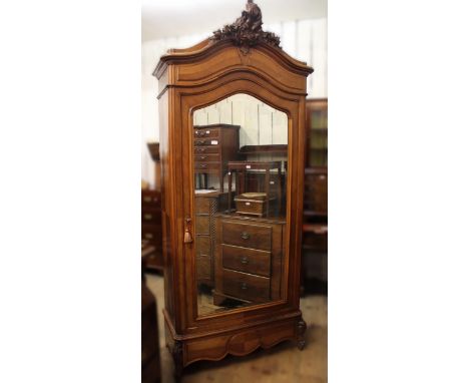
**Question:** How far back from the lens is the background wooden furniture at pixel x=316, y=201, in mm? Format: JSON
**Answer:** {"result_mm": 4440}

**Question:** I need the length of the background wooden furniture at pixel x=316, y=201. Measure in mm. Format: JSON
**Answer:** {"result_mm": 1900}

